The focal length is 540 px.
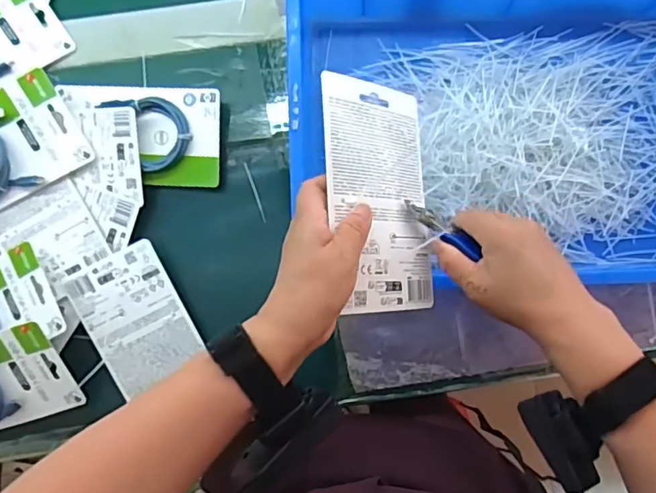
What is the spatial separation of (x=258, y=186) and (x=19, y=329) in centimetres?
27.0

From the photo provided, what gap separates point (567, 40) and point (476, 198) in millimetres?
195

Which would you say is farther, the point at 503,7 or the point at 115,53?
the point at 115,53

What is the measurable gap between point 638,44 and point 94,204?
0.588 meters

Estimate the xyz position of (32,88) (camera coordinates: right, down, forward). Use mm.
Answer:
(-285, -152, 565)

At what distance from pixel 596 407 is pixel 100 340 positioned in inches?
18.77

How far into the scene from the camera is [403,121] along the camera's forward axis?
17.51 inches

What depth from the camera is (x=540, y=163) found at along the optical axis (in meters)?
0.526

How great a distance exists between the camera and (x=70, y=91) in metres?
0.596

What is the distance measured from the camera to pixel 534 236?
383mm

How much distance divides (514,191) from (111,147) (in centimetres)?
40.9

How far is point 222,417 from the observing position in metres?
0.331

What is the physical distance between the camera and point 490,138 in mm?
519

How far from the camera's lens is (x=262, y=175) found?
1.931 feet

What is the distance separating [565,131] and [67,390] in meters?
0.569

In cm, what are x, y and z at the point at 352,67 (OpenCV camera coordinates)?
(2.7, -18.3, 56.6)

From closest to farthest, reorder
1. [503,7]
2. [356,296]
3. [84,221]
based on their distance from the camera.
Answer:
[356,296] → [503,7] → [84,221]

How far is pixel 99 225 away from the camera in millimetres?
583

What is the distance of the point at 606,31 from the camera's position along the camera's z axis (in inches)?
21.68

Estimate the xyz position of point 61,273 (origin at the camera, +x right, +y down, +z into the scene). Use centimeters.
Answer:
(-27.1, 2.9, 58.0)

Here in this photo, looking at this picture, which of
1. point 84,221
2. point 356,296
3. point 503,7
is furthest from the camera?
point 84,221

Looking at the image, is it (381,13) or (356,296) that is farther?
(381,13)
